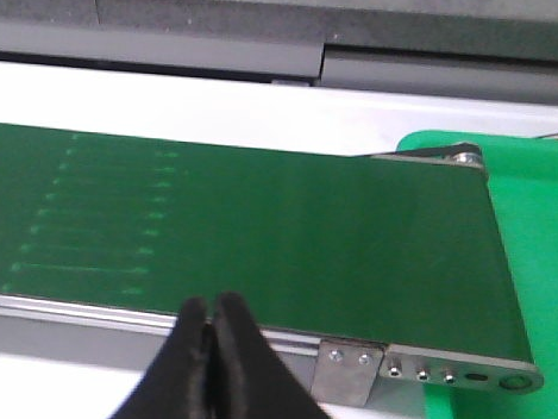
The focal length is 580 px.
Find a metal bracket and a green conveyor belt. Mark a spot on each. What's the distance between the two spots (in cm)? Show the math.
Metal bracket: pixel (348, 364), depth ~ 32.7 cm
Green conveyor belt: pixel (358, 248), depth ~ 36.0 cm
Offset across the image ~ 6.3 cm
Depth offset = 36.0 - 32.7 = 3.3 cm
Distance = sqrt(offset across the image**2 + depth offset**2) = sqrt(6.3**2 + 3.3**2) = 7.1 cm
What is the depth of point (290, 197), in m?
0.390
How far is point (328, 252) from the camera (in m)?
0.357
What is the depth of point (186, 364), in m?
0.086
